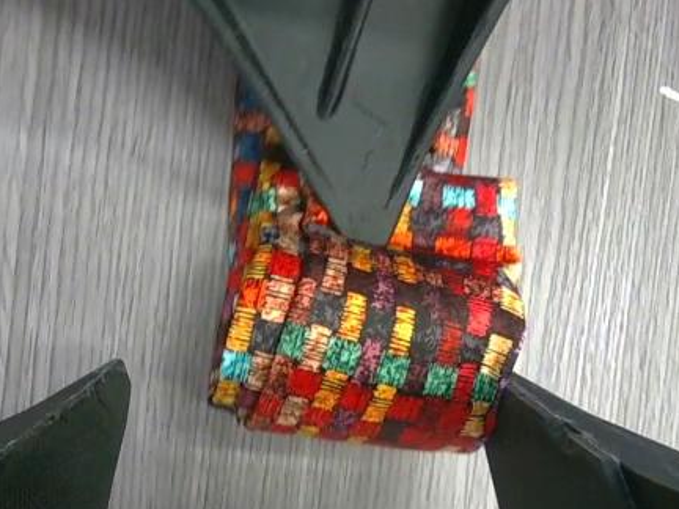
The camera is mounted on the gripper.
### Which object has the greater depth, the spot at (x=176, y=442) or the spot at (x=223, y=27)?
the spot at (x=176, y=442)

### how far away is the spot at (x=530, y=66) from the camera in this shot
Report lengths in mm. A rough figure will do.
192 mm

### Depth to the spot at (x=289, y=19), please. Report lengths in mm. A rough figure will do.
119 mm

### How far off is the spot at (x=82, y=227) from whoever took this picture? Report lengths in mm. A rough figure will do.
162 mm

### How much depth separates the spot at (x=220, y=25) from the spot at (x=164, y=462)? Report lengths in mm. A rough figure will do.
48 mm

